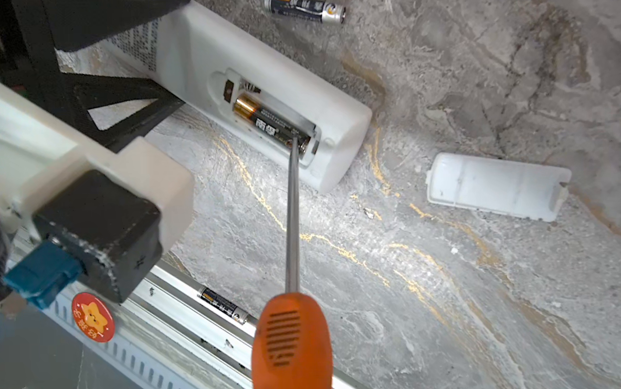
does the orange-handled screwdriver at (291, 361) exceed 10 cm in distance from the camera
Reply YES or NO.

NO

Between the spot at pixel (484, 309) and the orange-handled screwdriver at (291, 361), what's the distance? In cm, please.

The distance is about 15.8 cm.

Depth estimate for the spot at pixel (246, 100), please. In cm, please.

It's about 19.4 cm away.

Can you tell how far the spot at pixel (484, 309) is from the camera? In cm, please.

It's about 20.1 cm away.

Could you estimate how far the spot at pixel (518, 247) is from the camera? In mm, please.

Around 189 mm.

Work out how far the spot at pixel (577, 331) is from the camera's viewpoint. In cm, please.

18.9 cm.

